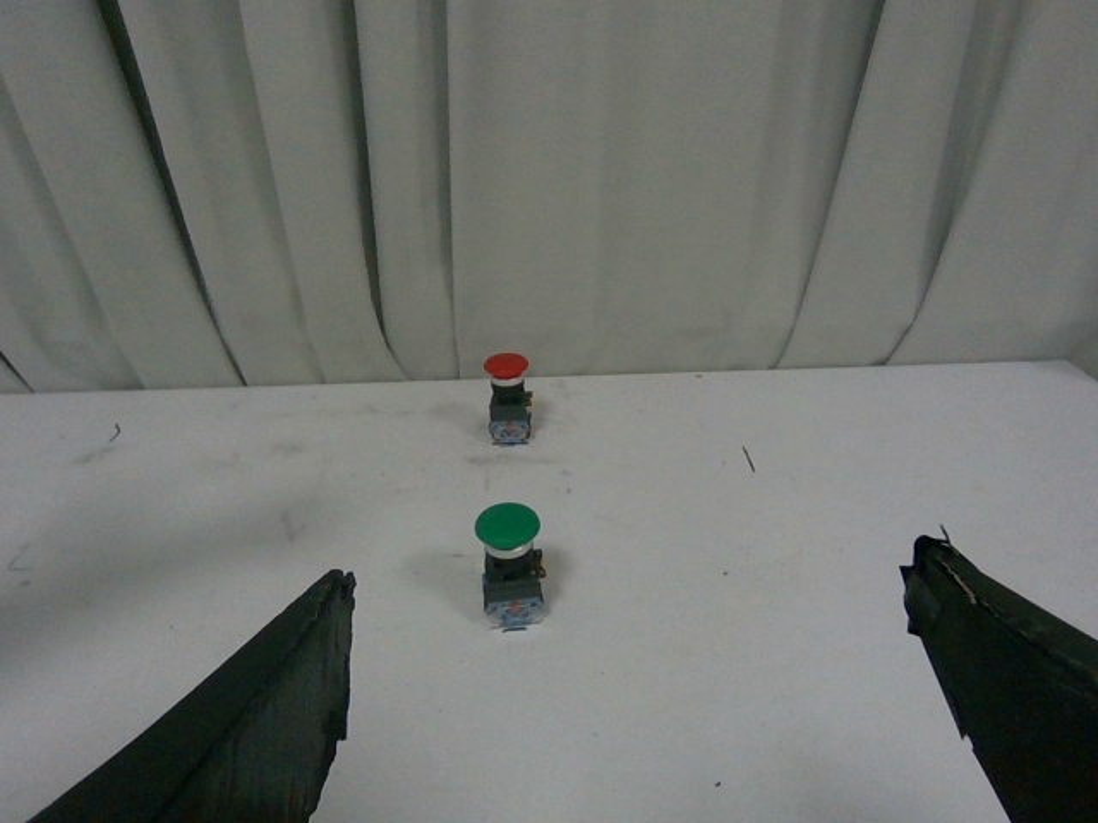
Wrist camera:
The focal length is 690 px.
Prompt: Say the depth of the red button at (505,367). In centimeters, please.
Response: About 57.6 centimeters

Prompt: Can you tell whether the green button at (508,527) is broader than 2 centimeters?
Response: Yes

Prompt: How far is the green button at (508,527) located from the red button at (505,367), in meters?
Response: About 0.212 meters

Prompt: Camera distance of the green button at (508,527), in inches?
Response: About 15.4 inches

